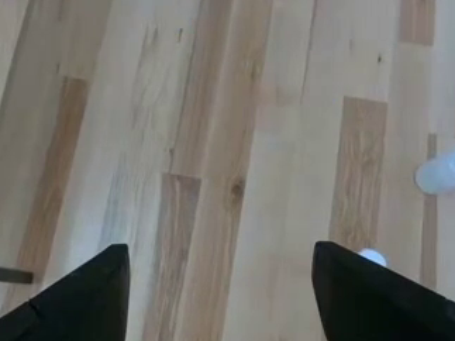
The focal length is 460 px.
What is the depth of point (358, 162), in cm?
46.2
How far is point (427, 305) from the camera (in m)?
0.072
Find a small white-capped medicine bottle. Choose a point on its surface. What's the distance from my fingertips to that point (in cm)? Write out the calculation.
Where the fingertips would meet: pixel (221, 265), depth ≈ 11.0 cm
Small white-capped medicine bottle: pixel (451, 171), depth ≈ 40.2 cm
Forward = object depth − fingertip depth = 40.2 − 11.0 = 29.2 cm
Right of the fingertips ≈ 23.1 cm
Down from the fingertips ≈ -3.2 cm
Straight-line distance = √(forward² + right² + down²) = √(29.2² + 23.1² + (-3.2)²) = 37.4 cm
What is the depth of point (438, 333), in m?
0.064
